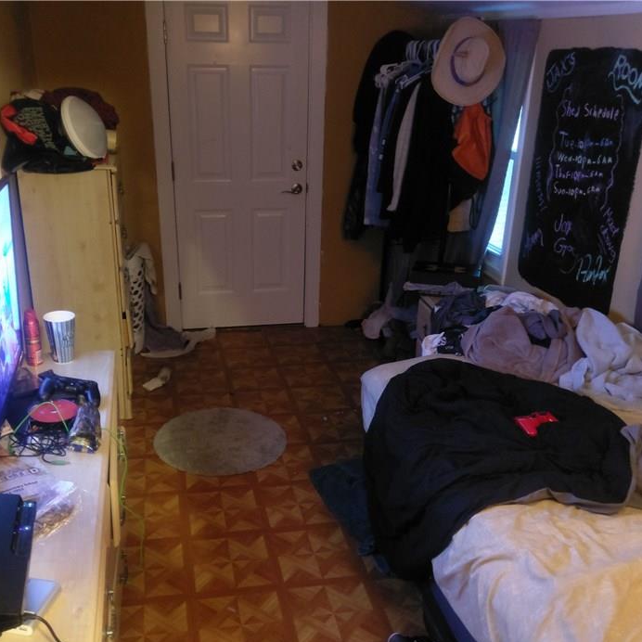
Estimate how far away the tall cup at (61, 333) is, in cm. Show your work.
Endpoints: (59, 309), (59, 363)
Physical size ~ 15.9 cm
Apparent size = 363 - 309 = 54 px
Focal length ~ 710 px
Distance from the camera = focal length * physical size / apparent size = 710 * 15.9 / 54 = 209.1 cm
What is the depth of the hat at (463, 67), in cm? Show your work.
Endpoints: (467, 16), (467, 106)
Physical size ~ 37.7 cm
Apparent size = 106 - 16 = 90 px
Distance from the camera = focal length * physical size / apparent size = 710 * 37.7 / 90 = 297.4 cm
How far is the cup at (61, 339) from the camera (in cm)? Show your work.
Endpoints: (59, 309), (59, 363)
Physical size ~ 15.9 cm
Apparent size = 363 - 309 = 54 px
Distance from the camera = focal length * physical size / apparent size = 710 * 15.9 / 54 = 209.1 cm
